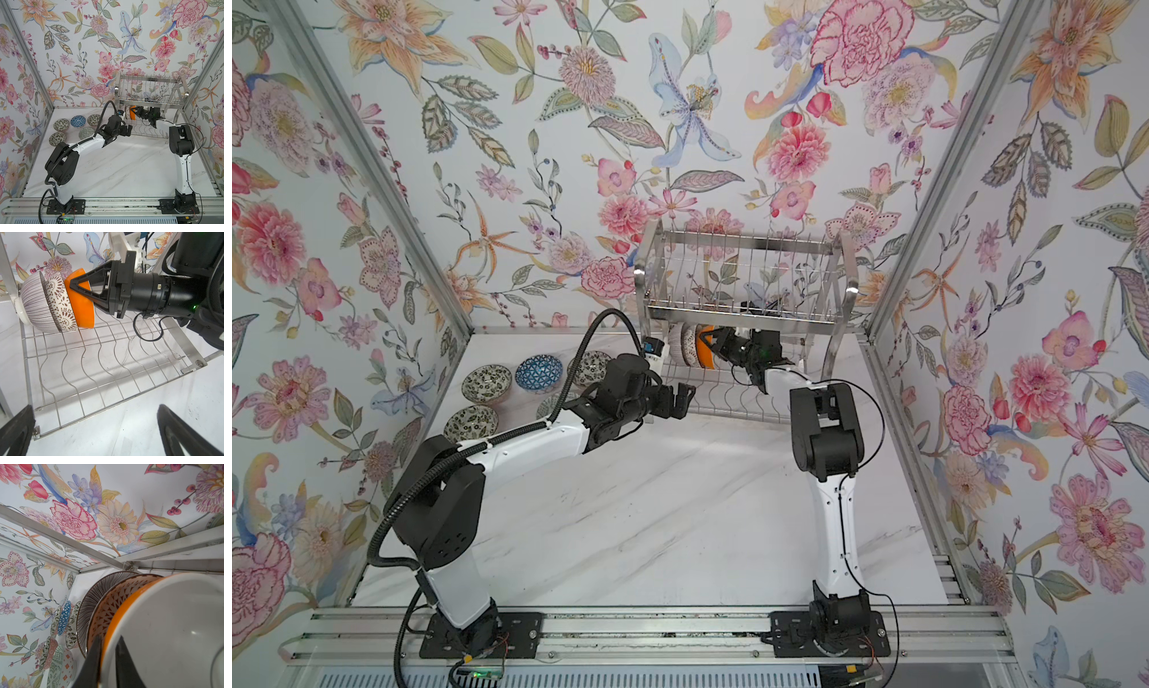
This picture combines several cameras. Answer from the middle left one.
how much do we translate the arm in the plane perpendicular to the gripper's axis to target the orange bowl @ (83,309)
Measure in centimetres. 2.0 cm left and 3.3 cm up, then it's aligned.
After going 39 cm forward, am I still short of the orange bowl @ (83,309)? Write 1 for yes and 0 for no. 0
